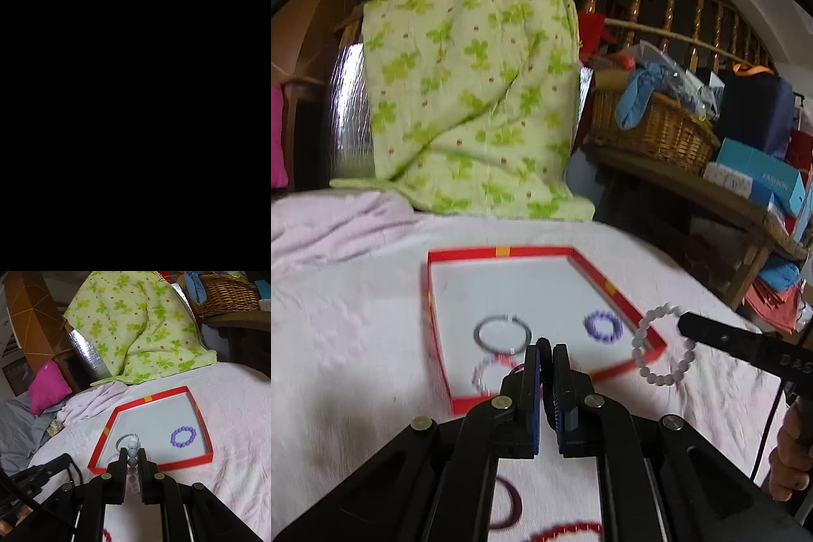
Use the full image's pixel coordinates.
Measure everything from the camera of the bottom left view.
direct distance the green clover-print quilt at column 138, row 329–the spot at column 135, row 497 (centimetres):
90.4
the spot at column 116, row 381 depth (from camera) (centimetres):
73.6
the green clover-print quilt at column 138, row 329 distance to camera (centimetres):
76.9
the spot at column 176, row 419-the spot at column 135, row 497 closer to camera:
spot at column 135, row 497
lens-to-spot at column 200, row 376 distance (centimetres):
47.9
depth at the spot at column 194, row 429 (centimetres):
25.6
